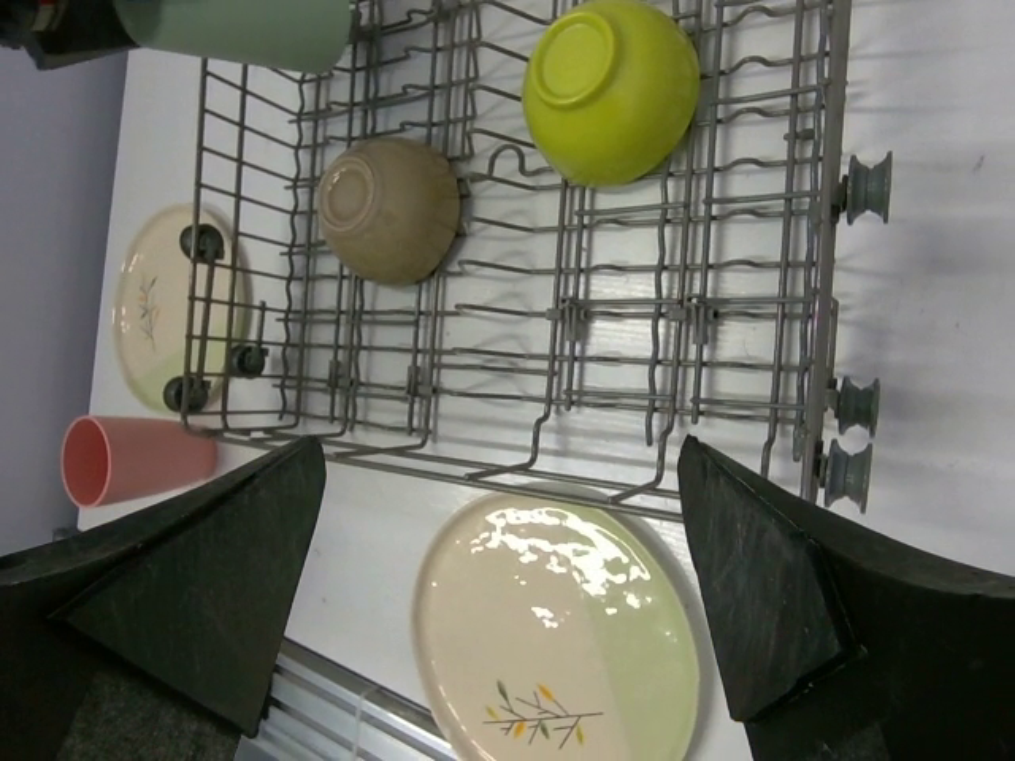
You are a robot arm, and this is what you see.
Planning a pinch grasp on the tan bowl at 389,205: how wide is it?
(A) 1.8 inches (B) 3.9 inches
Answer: B
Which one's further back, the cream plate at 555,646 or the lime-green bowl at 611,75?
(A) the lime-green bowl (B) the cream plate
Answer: B
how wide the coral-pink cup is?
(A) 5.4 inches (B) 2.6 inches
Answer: B
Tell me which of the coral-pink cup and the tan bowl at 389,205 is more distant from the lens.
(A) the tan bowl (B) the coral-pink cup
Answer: B
